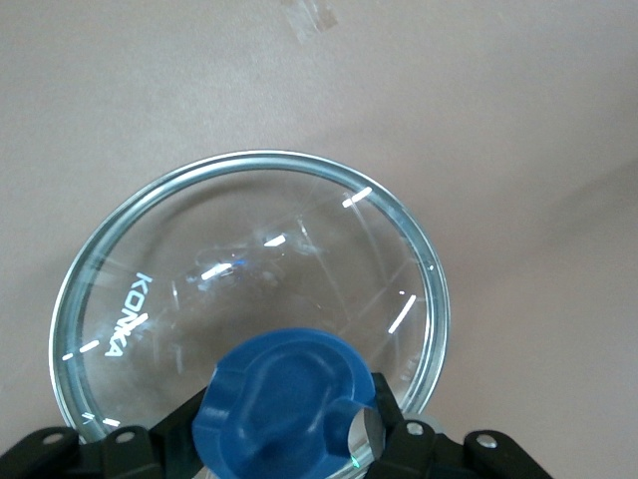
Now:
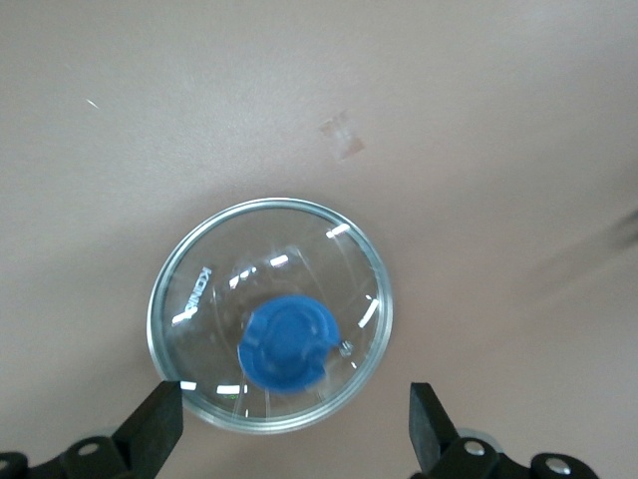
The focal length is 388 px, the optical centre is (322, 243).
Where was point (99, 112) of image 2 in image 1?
out of view
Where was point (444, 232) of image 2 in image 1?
[451, 143]
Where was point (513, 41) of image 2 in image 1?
out of view
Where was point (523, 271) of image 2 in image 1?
[557, 201]
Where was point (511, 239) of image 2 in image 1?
[542, 156]
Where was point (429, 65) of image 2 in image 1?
out of view
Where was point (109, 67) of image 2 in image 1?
out of view
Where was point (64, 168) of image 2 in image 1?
out of view
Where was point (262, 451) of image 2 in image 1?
hidden
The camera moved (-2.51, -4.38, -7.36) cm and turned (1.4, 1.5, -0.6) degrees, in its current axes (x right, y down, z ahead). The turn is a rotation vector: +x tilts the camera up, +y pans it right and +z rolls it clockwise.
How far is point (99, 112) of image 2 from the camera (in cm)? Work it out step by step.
Match in image 1: out of view, so can't triangulate
Depth by eye ≈ 24.0 cm
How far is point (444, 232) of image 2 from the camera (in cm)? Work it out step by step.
Match in image 1: (451, 143)
Lens distortion: small
Corrected for the turn = (451, 143) rotated by (-1.4, -1.5, 0.6) degrees = (440, 155)
Shift in y = 155 − 232 = -77 px
Pixels from centre = 155 − 243 = -88 px
Depth = (focal length × move down − pixels from centre × move ahead) ÷ shift = (388 × (-4.38) − (-88) × (-7.36)) ÷ (-77) = (-1699.44 − 647.68) ÷ (-77) = -2347.12 ÷ (-77) = 30.5 cm
